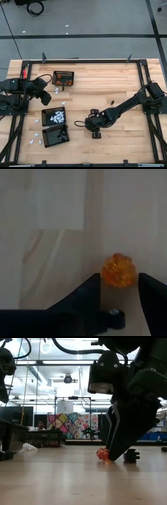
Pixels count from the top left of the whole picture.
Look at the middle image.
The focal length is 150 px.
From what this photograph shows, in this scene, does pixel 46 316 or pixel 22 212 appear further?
pixel 22 212

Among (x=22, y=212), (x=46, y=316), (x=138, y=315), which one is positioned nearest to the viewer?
(x=46, y=316)

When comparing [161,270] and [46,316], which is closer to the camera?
[46,316]

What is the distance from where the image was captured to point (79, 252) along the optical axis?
114 mm

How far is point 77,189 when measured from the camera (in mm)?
119

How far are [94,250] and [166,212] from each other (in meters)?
0.061

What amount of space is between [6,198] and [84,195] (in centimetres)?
6.2

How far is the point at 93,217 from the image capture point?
0.376ft

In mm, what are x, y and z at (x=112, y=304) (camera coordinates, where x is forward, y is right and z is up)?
(105, 21, -37)

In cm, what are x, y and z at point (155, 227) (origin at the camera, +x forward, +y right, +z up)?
(10.6, 5.4, 1.9)

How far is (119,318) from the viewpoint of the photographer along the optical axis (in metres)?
0.097

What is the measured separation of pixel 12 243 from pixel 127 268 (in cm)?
8.9

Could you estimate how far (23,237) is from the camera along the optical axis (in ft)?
0.401

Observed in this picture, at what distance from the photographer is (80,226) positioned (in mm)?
116

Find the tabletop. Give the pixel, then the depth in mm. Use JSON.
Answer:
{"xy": [25, 238], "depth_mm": 122}

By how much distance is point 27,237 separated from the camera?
0.122 m

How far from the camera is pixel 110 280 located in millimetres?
100

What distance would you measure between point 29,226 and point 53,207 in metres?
0.024
